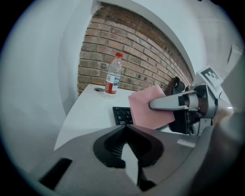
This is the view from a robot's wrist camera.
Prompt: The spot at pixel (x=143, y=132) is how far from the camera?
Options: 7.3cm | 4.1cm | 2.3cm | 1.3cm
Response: 7.3cm

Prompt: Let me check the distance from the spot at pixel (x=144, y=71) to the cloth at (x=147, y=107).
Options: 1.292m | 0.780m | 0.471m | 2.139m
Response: 0.471m

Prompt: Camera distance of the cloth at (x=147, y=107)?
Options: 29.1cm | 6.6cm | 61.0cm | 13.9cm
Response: 13.9cm

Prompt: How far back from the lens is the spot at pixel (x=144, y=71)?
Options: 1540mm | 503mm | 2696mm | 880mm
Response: 503mm

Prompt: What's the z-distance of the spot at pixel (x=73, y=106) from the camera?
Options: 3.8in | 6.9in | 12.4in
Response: 6.9in

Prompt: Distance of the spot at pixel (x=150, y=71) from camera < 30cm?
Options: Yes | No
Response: No

